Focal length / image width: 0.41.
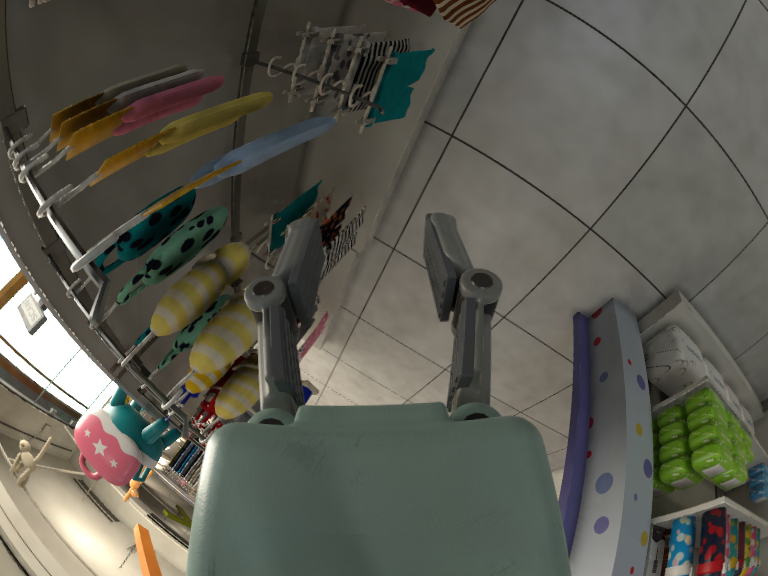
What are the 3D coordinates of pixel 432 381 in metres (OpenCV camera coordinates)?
(0.302, 0.582, 1.880)

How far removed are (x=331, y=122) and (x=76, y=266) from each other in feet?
0.734

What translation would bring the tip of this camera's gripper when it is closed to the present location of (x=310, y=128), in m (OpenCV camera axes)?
(-0.055, -0.116, 0.094)

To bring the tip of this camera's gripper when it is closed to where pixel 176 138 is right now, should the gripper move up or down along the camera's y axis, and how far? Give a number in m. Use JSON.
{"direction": "up", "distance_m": 0.106}

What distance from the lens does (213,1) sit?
35.7cm

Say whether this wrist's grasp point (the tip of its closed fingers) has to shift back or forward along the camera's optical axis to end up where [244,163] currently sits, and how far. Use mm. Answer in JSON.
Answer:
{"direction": "forward", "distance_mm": 49}

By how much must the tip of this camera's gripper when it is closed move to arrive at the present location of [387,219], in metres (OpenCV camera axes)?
(0.019, -0.268, 1.143)

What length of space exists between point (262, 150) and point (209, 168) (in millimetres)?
49

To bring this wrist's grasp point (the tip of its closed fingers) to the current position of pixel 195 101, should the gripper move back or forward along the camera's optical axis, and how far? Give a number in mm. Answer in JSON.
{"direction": "forward", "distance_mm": 148}

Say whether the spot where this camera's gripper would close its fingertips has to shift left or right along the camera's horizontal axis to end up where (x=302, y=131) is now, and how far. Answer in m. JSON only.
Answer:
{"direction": "left", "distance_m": 0.060}

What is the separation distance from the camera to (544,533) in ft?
0.120

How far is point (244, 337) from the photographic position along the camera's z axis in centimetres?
31.5

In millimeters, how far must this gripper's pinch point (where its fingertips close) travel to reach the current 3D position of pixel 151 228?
415

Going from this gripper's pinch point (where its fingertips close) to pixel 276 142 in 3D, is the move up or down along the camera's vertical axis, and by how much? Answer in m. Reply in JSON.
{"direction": "up", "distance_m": 0.091}

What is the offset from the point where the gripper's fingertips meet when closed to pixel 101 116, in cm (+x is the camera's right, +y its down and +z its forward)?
(-28.9, -16.3, 6.1)

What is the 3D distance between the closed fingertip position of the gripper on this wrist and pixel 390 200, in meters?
1.129

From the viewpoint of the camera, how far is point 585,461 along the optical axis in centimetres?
69.8

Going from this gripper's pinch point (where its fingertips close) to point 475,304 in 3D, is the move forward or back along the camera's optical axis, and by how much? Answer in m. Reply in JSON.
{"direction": "back", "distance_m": 0.040}

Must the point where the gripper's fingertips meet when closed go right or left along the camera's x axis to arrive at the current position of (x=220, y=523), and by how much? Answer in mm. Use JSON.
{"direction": "left", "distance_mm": 24}
